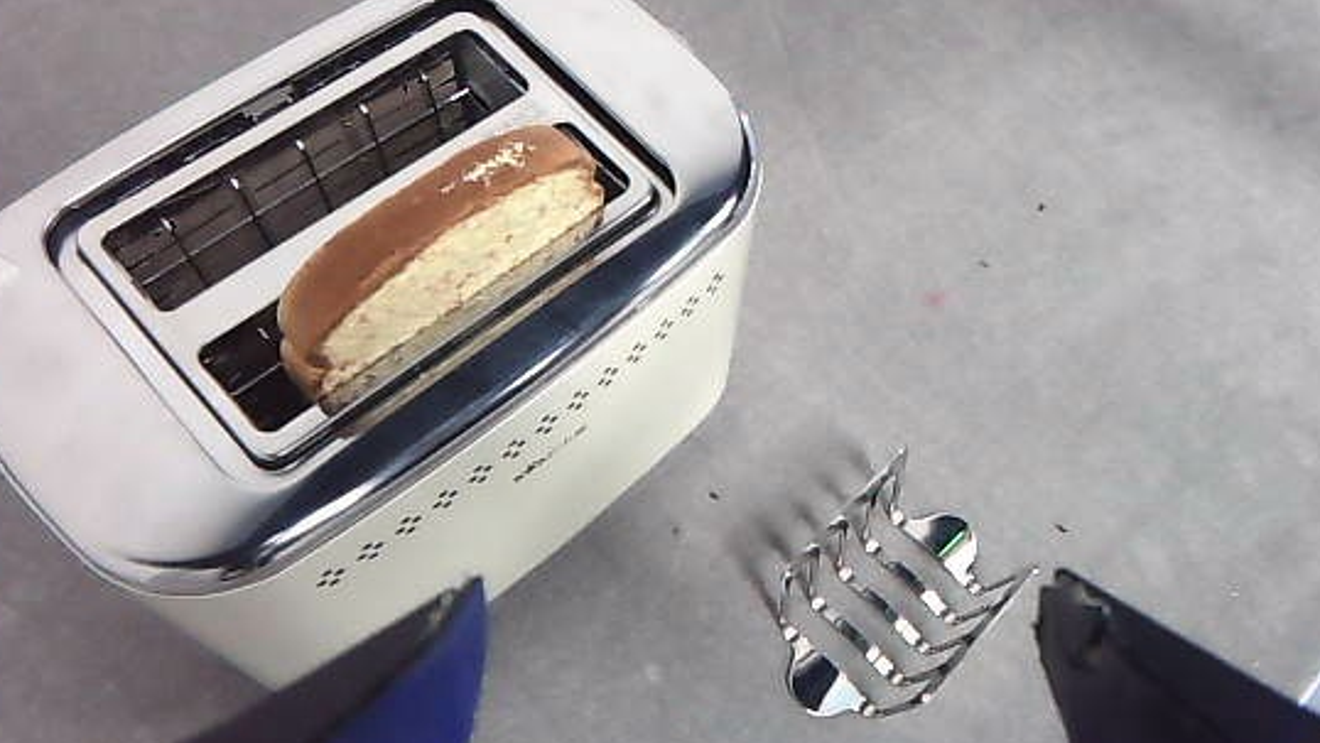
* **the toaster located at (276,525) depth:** 31.6 centimetres
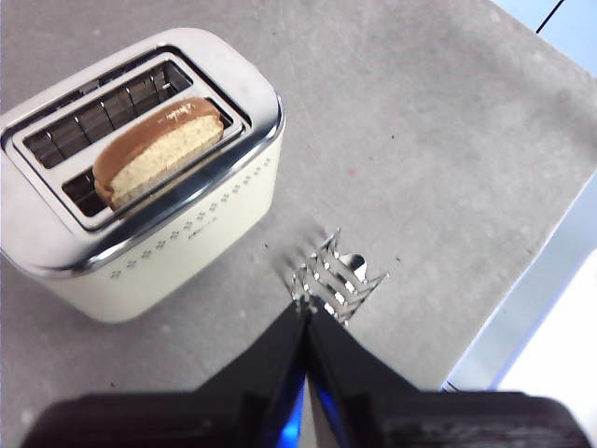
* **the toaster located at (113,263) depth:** 31.8 centimetres
